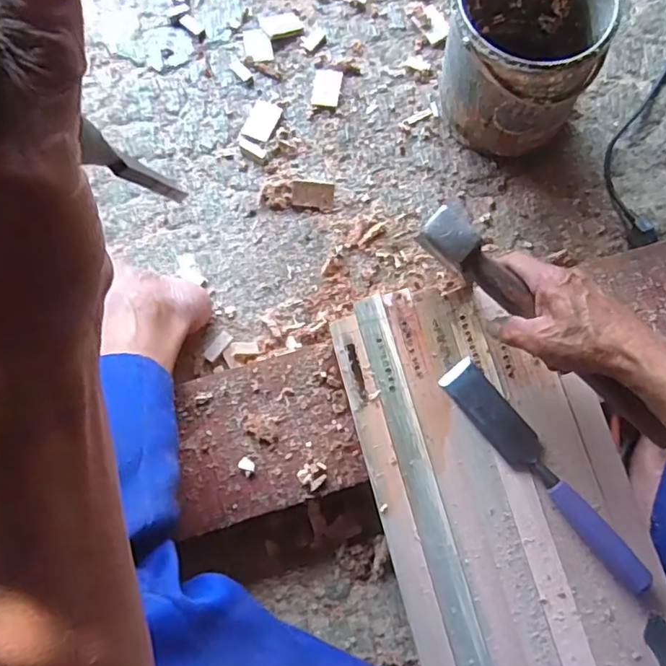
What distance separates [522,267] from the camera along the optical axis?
0.47 m

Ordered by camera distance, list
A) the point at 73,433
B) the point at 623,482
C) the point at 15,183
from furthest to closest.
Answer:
the point at 623,482 > the point at 73,433 > the point at 15,183

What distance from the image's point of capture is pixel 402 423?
0.54m

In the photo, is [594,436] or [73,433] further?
[594,436]

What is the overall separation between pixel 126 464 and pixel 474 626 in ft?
1.04

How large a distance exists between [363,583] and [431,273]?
365 millimetres

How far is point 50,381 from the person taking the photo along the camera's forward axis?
198mm

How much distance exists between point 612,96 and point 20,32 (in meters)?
0.80

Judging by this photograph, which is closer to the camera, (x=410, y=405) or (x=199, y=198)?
(x=410, y=405)

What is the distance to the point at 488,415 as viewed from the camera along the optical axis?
53.2cm

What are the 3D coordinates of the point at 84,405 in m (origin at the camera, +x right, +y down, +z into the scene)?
(-0.089, 0.026, 0.216)

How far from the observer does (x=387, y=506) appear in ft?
1.74

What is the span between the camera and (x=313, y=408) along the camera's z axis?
0.62 meters

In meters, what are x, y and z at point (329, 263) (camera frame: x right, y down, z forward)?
(-0.004, -0.087, 0.721)

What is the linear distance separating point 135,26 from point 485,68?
0.52m

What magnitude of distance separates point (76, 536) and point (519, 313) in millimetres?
362

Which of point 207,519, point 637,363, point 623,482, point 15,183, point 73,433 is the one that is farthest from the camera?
point 207,519

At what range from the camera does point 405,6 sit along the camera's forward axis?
80.5 cm

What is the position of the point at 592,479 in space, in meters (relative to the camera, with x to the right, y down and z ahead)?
(0.239, 0.134, 0.520)

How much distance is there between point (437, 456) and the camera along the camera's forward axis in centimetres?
53.2

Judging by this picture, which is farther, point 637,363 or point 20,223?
point 637,363

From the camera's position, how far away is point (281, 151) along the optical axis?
0.76 meters

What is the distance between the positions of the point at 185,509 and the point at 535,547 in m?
0.34
